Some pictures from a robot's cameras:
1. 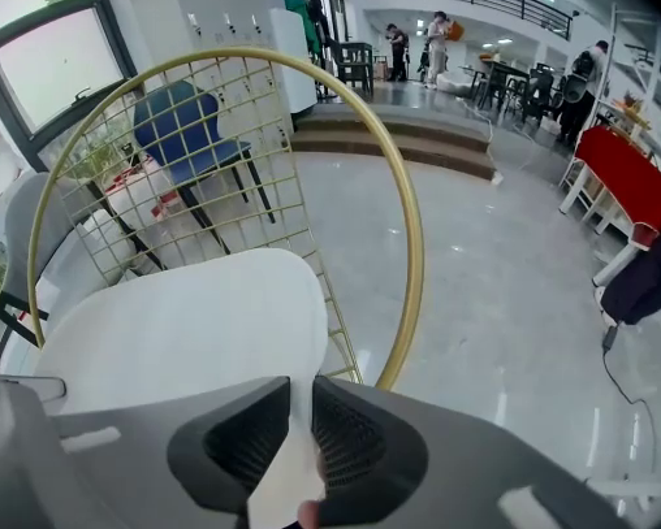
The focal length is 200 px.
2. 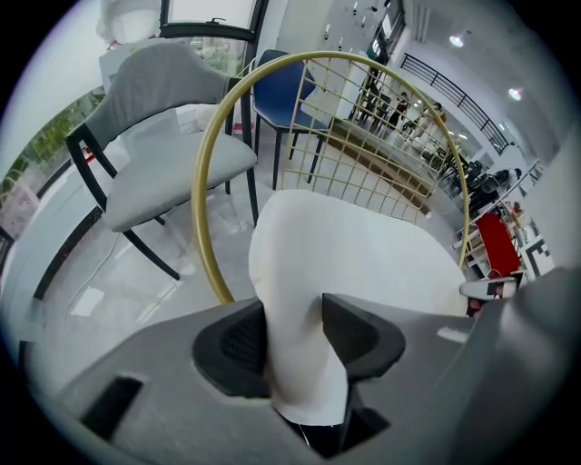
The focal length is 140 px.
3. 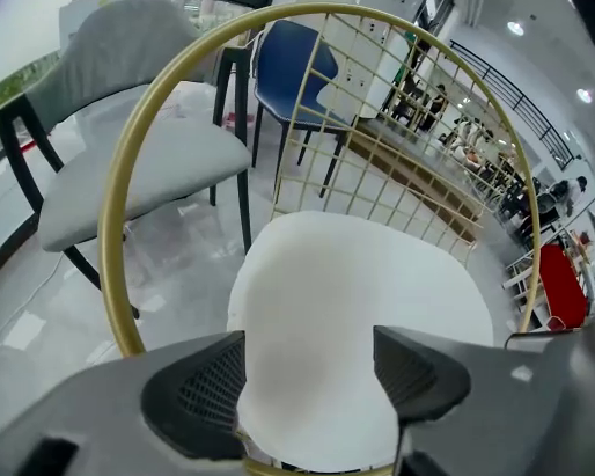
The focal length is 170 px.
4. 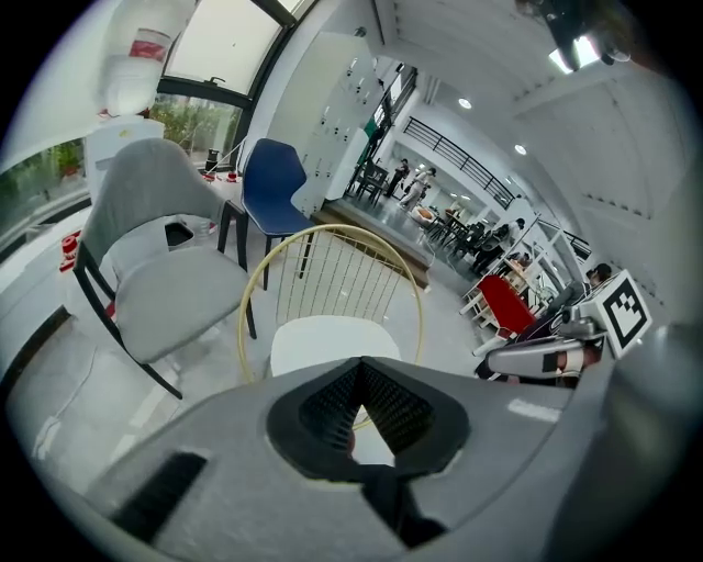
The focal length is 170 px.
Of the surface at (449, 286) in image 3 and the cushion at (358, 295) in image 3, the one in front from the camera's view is the cushion at (358, 295) in image 3.
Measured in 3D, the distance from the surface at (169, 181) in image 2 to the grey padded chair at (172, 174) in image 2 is 0.02 m.
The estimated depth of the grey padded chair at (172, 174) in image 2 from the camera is 0.24 m.
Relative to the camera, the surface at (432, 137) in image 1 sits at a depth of 1.44 m.
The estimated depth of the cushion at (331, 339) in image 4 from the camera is 0.46 m.
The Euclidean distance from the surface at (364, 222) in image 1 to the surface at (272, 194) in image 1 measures 0.65 m.
